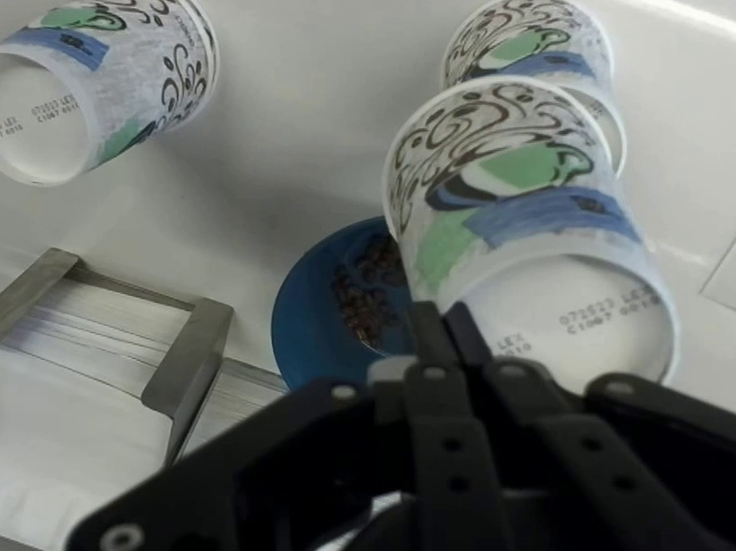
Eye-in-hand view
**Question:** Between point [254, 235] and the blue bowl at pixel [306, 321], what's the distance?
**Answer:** 70 millimeters

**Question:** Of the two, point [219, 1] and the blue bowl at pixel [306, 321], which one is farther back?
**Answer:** the blue bowl at pixel [306, 321]

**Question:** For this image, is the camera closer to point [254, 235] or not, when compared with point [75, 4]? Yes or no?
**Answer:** no

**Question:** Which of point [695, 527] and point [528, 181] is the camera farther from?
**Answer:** point [528, 181]

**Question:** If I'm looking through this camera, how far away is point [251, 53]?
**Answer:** 368 millimeters

